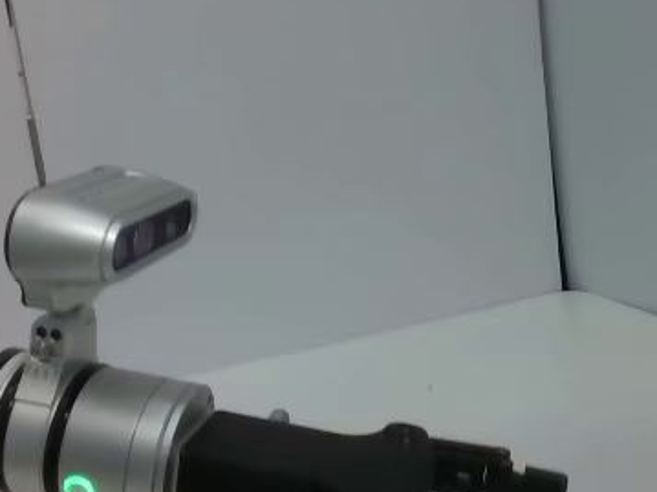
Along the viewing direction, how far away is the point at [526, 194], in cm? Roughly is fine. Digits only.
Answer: 92
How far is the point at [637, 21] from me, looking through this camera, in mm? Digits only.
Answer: 784
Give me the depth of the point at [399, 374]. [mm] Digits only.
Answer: 784
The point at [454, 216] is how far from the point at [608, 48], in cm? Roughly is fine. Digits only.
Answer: 18
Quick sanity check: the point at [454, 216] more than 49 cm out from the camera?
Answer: Yep.
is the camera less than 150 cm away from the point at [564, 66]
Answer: Yep.
